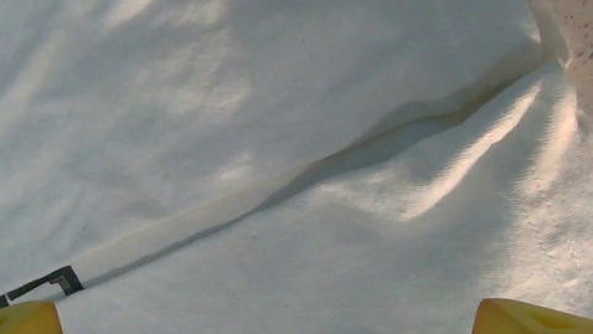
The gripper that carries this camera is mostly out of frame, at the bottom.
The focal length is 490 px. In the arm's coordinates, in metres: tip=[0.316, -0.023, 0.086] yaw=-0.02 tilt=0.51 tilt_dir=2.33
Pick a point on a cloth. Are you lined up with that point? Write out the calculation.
Cloth: at (241, 81)
Spot straight below the gripper: (346, 226)
Gap right in the picture ≈ -0.037 m
Gap up in the picture ≈ 0.049 m
Picture right, in the arm's axes = (cos(yaw), sin(yaw)) = (cos(-0.02), sin(-0.02)) = (1.000, -0.020)
Picture up, in the arm's axes = (-sin(yaw), cos(yaw)) = (0.020, 1.000)
Move = gap right × picture right + gap up × picture up = -0.037 × (1.000, -0.020) + 0.049 × (0.020, 1.000) = (-0.036, 0.050) m
New position = tip + move = (0.316, -0.023) + (-0.036, 0.050) = (0.280, 0.027) m
Length of the move = √((-0.036)² + 0.050²) = 0.062 m
Lined up (within 0.02 m)? 0.062 ≥ 0.02, so no
